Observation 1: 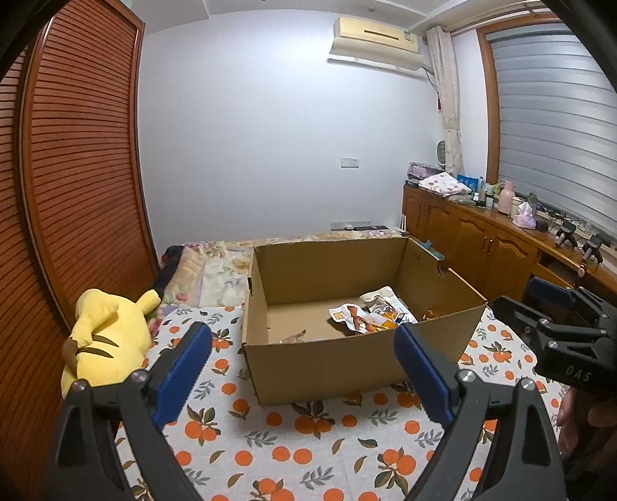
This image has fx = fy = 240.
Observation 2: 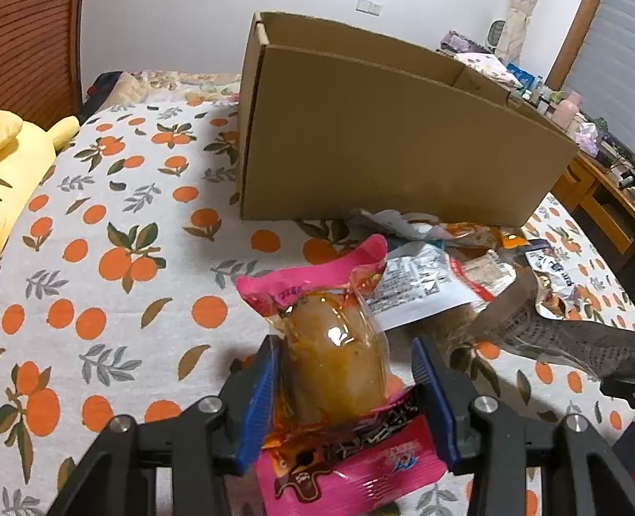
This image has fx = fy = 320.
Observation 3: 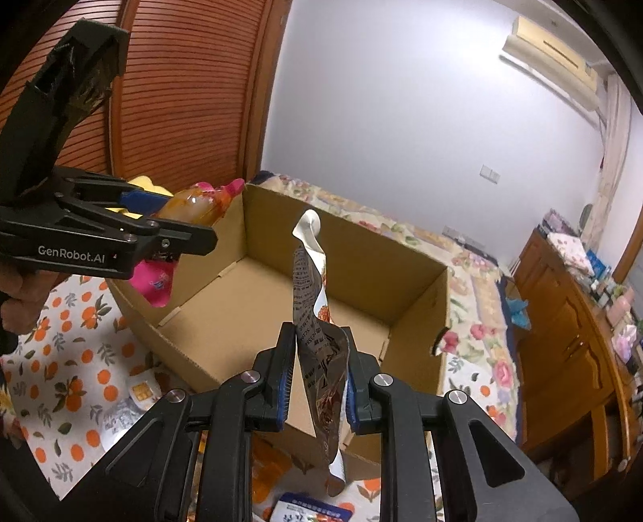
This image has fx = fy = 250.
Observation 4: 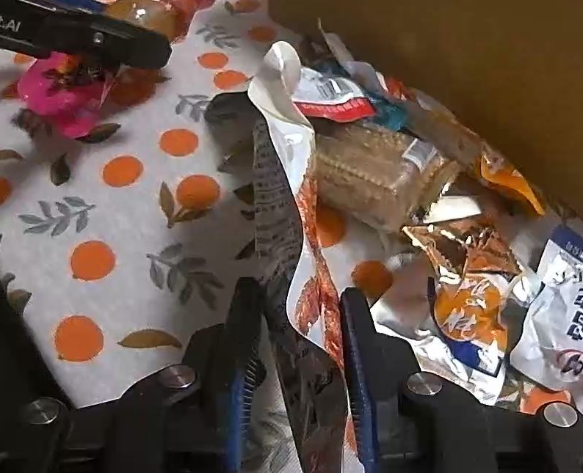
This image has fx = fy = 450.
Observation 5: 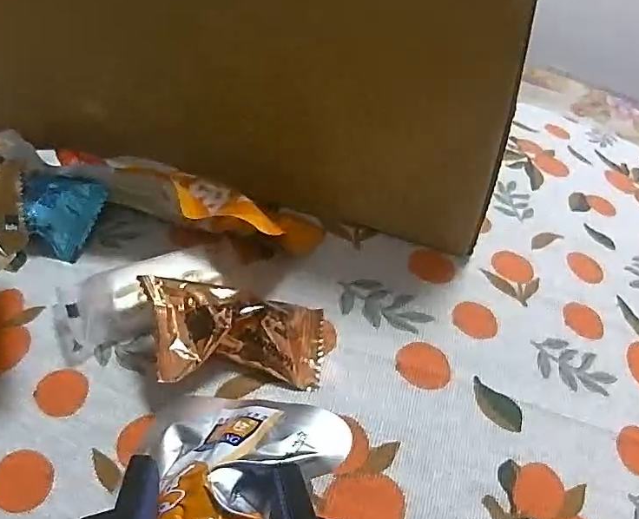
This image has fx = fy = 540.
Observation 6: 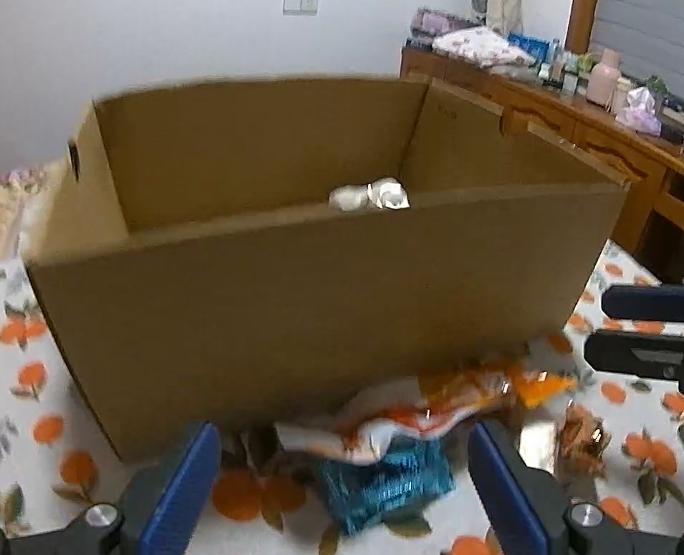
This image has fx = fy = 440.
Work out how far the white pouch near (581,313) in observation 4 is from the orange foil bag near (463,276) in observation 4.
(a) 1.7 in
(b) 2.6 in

b

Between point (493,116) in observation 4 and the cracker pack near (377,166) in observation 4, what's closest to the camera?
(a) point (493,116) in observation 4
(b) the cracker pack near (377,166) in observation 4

b

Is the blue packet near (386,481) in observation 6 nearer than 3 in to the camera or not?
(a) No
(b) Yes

a

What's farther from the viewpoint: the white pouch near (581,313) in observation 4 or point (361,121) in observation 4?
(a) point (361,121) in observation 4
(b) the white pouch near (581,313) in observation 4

a

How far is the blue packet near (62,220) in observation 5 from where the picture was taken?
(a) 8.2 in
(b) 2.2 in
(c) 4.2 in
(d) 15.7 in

a

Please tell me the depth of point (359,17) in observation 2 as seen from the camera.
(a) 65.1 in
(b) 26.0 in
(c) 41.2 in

a

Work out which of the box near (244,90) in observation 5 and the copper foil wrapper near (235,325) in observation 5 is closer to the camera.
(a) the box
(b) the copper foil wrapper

b

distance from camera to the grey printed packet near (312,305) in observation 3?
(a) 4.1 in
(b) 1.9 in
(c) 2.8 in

a

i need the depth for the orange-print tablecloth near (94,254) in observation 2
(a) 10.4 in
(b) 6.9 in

b

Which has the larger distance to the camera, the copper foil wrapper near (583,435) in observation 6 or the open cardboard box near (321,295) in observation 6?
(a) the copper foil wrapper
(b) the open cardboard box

a

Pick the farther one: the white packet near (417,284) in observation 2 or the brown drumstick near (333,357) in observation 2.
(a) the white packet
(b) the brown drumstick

a

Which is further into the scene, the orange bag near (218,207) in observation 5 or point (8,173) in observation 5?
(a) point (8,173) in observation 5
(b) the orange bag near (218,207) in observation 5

b

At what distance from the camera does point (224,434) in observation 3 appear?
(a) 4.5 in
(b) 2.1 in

b

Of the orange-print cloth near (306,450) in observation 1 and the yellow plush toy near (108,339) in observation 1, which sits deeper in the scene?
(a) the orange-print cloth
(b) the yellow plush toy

b

